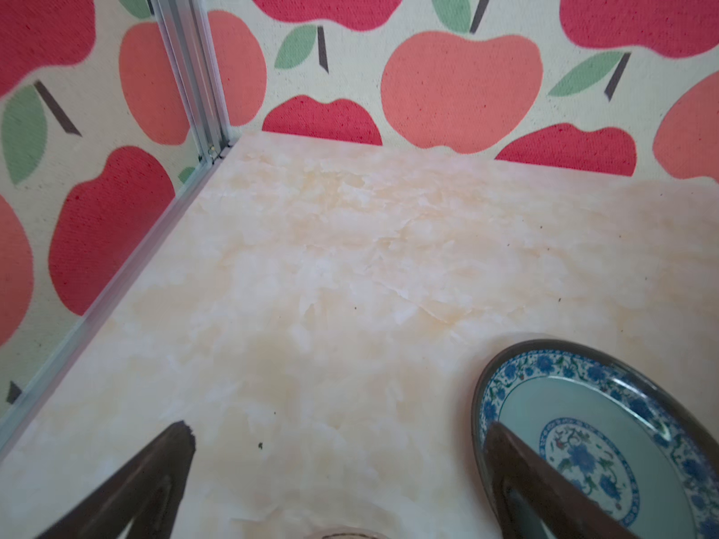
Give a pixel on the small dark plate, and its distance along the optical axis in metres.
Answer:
[602,410], 0.223 metres

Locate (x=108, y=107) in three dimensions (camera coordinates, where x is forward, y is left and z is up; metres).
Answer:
(0.274, 0.246, 0.149)

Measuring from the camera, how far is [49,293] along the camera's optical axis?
0.240 metres

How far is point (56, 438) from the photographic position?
0.579ft

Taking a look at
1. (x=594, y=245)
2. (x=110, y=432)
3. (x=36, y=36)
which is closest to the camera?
(x=110, y=432)

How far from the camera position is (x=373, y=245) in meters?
0.307

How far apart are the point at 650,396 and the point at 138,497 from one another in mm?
293

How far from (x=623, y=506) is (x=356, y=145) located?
0.408m

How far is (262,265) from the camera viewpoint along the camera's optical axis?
0.910 ft

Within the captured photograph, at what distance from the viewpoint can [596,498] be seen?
0.191m

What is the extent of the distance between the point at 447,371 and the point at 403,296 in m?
0.068

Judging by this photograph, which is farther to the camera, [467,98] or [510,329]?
[467,98]

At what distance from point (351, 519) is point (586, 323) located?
0.237 metres

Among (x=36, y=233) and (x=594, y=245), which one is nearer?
(x=36, y=233)

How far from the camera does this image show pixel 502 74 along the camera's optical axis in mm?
371

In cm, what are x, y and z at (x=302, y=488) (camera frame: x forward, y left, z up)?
(17.7, 3.4, -12.0)

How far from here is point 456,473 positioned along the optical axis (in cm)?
19.2

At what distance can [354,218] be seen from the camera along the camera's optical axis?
32.9cm
